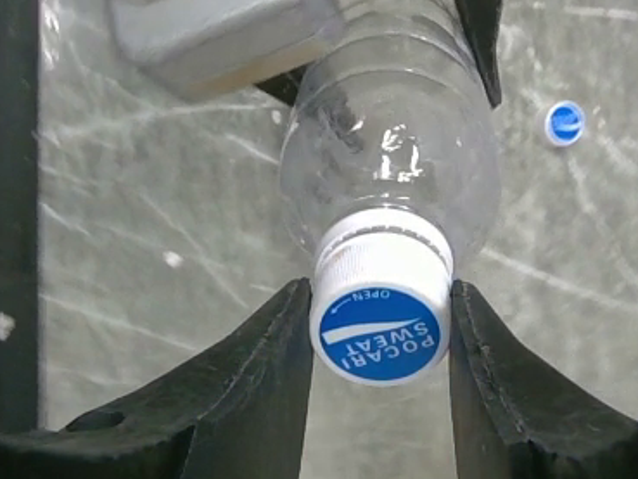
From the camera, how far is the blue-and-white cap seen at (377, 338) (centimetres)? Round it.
14 centimetres.
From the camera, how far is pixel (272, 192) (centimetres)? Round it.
43 centimetres.
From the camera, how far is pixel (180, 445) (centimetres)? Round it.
7 centimetres.
